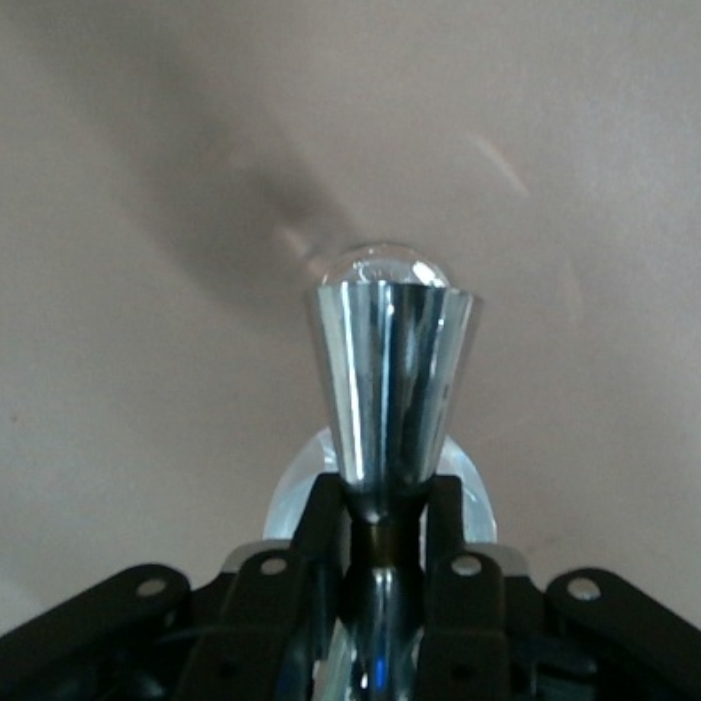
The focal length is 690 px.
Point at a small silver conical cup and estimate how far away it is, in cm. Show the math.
Position in the image: (391, 338)
Edge pixels: (393, 283), (393, 519)
Size in pixels = 519 - 283 = 236 px
Actual size: about 4.9 cm
Depth = focal length * actual size / size in pixels = 690 * 4.9 / 236 = 14.3 cm
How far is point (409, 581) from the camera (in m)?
0.139
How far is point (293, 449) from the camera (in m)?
0.399
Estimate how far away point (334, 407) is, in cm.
14.6
